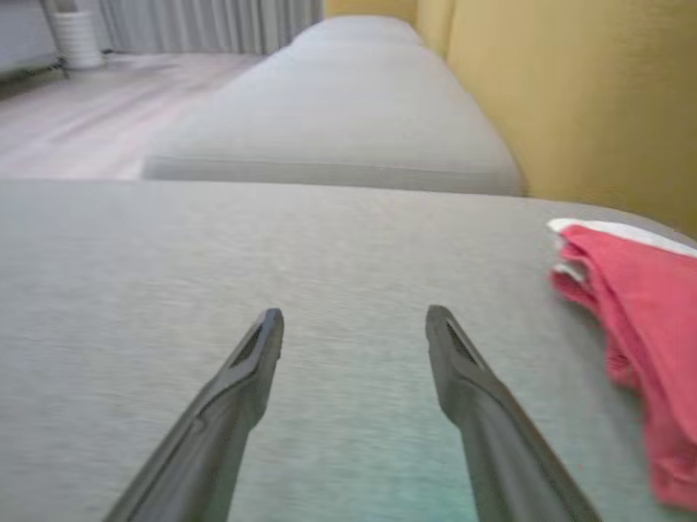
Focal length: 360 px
From the spot at pixel (276, 465), how far is the spot at pixel (86, 220)? Report lengths in mm.
About 237 mm apart.

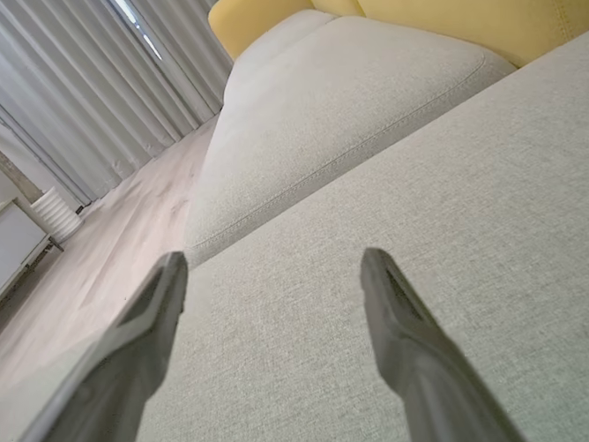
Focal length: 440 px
From the curtains at (91, 53), how far is the spot at pixel (157, 171)? Report lengths in mm.
About 1174 mm apart.

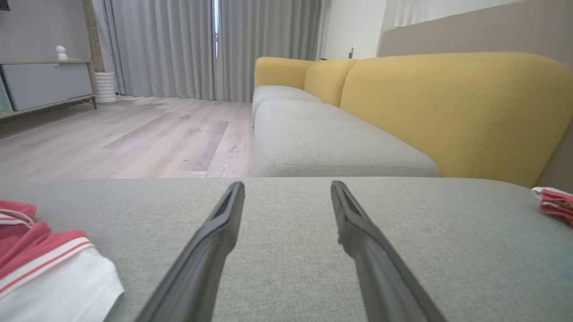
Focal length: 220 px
From the grey cabinet at (44, 83), how far is the spot at pixel (85, 285)? Report lengths in mm.
About 2462 mm apart.

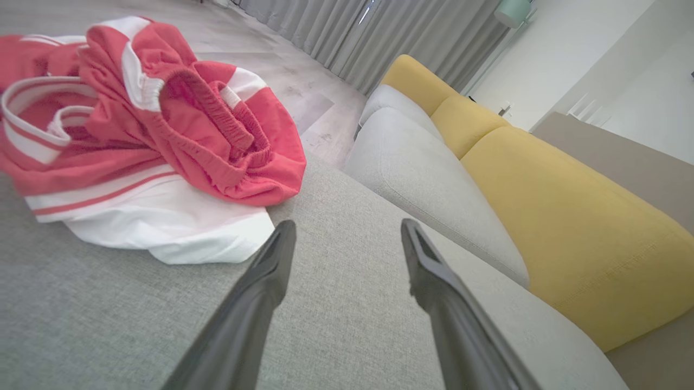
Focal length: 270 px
From the garment at (162, 124), how far is the spot at pixel (461, 123)? Report lengths in mm.
About 2035 mm apart.

